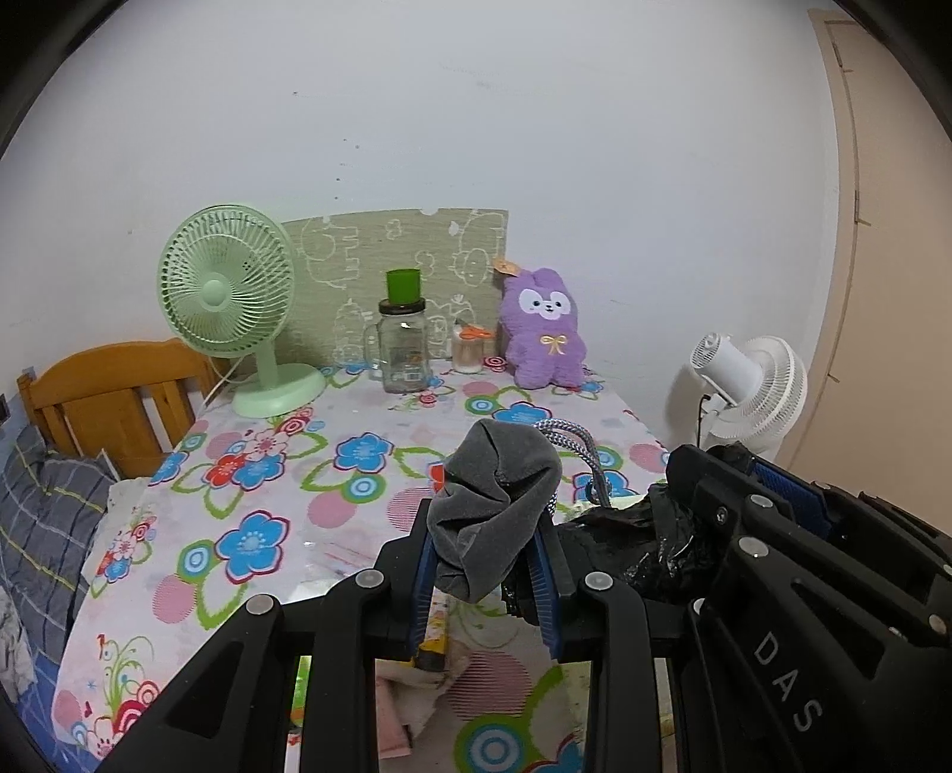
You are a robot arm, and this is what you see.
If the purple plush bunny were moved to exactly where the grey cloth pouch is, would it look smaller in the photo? No
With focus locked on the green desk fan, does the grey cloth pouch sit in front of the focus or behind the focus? In front of the focus
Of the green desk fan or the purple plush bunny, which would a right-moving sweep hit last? The purple plush bunny
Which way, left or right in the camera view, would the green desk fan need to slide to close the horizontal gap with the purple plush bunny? Right
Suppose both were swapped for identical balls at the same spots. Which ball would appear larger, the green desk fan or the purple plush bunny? The green desk fan
